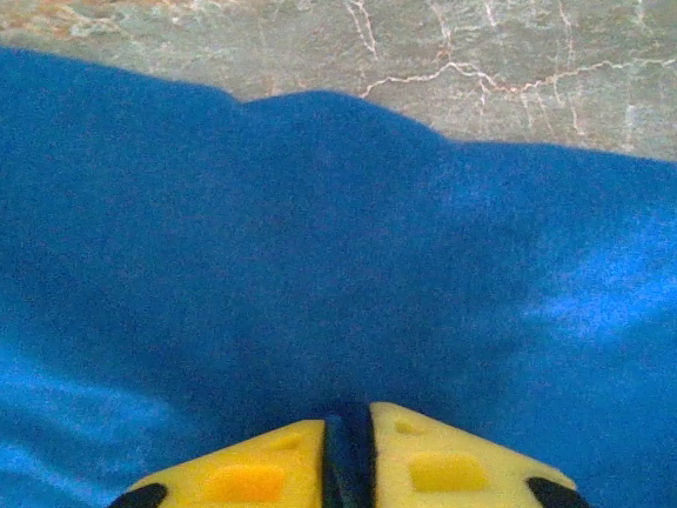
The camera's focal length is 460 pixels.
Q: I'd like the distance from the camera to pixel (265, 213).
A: That's 0.096 meters.
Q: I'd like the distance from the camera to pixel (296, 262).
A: That's 0.098 meters.
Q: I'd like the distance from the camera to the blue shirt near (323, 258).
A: That's 0.098 meters.
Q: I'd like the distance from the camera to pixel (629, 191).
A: That's 0.095 meters.
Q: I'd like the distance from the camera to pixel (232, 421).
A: That's 0.102 meters.
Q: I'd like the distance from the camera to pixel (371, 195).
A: That's 0.096 meters.
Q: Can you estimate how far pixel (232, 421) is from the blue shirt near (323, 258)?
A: I get 0.042 meters.
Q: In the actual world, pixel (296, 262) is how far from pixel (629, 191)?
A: Best guess: 0.071 meters.
